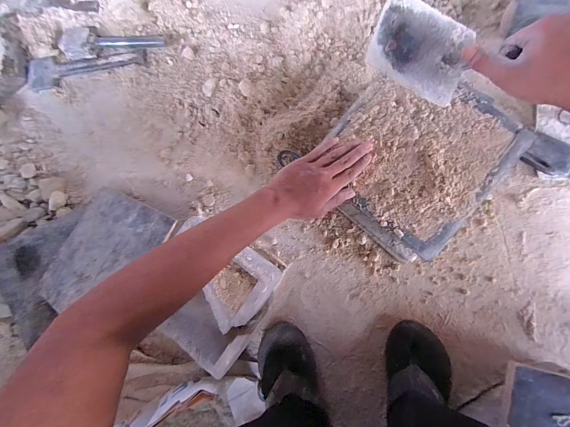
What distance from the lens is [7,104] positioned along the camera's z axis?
2.190ft

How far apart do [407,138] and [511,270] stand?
0.321 meters

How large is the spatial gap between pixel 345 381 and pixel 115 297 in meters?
0.454

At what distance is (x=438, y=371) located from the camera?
0.454 metres

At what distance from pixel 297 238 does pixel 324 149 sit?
20.5cm

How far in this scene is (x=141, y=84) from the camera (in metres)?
0.623

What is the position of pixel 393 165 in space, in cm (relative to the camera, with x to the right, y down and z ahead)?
(16.5, -7.3, 40.7)

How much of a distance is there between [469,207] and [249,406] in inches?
20.53

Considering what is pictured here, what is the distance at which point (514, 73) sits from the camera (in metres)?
0.288

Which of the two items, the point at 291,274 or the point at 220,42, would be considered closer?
the point at 291,274

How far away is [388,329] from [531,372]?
7.72 inches

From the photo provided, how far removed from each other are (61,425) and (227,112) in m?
0.546

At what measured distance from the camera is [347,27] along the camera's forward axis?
1.791 ft

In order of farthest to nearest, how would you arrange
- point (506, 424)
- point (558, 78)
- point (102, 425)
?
point (506, 424)
point (558, 78)
point (102, 425)

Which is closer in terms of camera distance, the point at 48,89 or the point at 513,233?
the point at 513,233

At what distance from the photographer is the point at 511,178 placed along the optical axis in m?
0.490

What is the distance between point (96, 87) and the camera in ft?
2.131

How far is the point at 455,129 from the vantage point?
396 mm

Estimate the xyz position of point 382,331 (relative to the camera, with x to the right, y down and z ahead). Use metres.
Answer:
(0.183, 0.221, 0.500)

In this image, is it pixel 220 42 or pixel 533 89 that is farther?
pixel 220 42

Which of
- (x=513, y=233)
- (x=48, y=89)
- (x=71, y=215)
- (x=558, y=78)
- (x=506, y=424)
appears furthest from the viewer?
(x=48, y=89)

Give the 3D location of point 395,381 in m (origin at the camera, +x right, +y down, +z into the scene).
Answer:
(0.190, 0.288, 0.457)

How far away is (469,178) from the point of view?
387 millimetres
